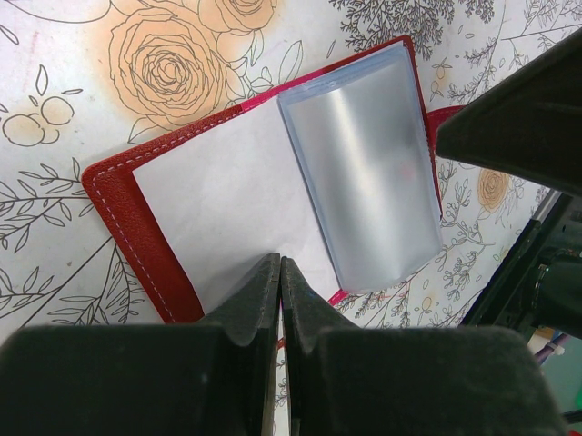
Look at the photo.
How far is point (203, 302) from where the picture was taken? 133 millimetres.
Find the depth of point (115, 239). 115 millimetres.
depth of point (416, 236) 174 millimetres.
